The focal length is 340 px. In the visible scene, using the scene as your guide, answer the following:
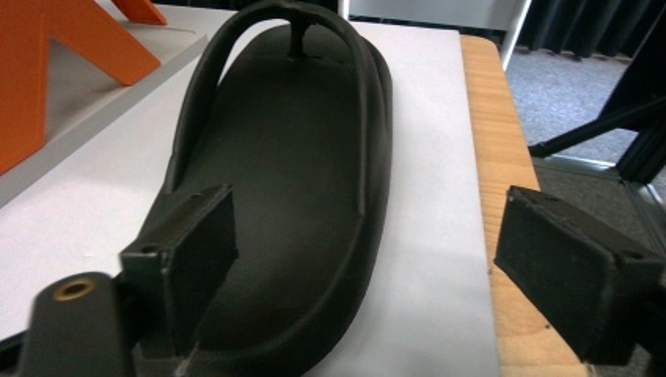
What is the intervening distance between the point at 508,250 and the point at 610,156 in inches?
55.48

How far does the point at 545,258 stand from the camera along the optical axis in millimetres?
80

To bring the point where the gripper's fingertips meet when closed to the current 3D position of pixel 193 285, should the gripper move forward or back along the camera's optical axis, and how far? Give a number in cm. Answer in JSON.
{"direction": "back", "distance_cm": 4.1}

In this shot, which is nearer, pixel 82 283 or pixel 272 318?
pixel 82 283

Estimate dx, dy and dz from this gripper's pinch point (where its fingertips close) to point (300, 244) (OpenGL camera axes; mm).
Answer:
(-21, -16, -24)

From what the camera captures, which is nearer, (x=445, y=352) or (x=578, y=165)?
(x=445, y=352)

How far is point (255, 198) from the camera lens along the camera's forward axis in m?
0.153

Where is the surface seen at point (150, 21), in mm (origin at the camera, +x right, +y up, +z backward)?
(-173, 159, -322)

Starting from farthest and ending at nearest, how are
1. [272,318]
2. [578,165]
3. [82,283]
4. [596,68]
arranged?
[596,68] > [578,165] > [272,318] > [82,283]

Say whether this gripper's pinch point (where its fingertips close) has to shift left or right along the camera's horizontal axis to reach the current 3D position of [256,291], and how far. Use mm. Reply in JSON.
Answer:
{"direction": "left", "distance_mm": 36}

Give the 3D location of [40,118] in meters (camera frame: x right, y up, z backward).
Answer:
(-0.152, 0.036, -0.177)

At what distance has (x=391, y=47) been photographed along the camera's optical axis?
31.9 cm

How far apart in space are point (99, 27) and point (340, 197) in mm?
182

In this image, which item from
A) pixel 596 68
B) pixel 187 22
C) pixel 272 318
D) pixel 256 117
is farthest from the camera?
pixel 596 68

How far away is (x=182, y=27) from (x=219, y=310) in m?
0.302

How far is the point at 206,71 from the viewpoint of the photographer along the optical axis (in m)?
0.173

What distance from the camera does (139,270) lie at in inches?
2.44

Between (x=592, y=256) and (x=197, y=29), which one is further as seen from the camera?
(x=197, y=29)

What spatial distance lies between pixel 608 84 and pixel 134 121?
6.694ft

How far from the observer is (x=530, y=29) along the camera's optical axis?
174.5 cm

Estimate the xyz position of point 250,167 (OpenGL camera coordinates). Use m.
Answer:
(-0.040, 0.010, -0.167)

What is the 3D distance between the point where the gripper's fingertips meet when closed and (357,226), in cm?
2.6

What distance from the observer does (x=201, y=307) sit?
0.247 ft

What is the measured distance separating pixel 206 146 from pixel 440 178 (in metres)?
0.128

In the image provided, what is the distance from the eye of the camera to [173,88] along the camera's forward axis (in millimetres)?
254

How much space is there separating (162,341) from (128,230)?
0.364ft

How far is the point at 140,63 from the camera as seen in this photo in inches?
9.34
